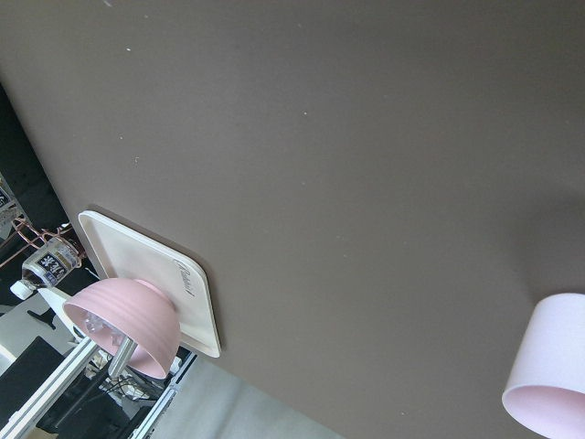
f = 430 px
Query: Guess how far pixel 265,423 is from the lens. Measure in cm. Roughly is fine. Answer in JSON.
Result: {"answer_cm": 132}
Query: What depth would a depth sensor at the camera report for pixel 363,219 in cm? Roughly is fine. Answer in JSON.
Result: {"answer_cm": 35}
Query: Tell me the distance from the viewpoint to pixel 226,60. Measure in cm. Roughly is fine. Answer in JSON.
Result: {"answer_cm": 31}
Query: How far from pixel 275,285 is pixel 265,423 in cm? Roughly is fine. Answer in JSON.
Result: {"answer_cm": 98}
Query: At what distance from the camera does pixel 262,251 appear in cm? Roughly is fine. Answer in JSON.
Result: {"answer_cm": 46}
Query: Which is the more distant of pixel 275,285 and pixel 570,65? Answer in JSON.
Result: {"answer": "pixel 275,285"}
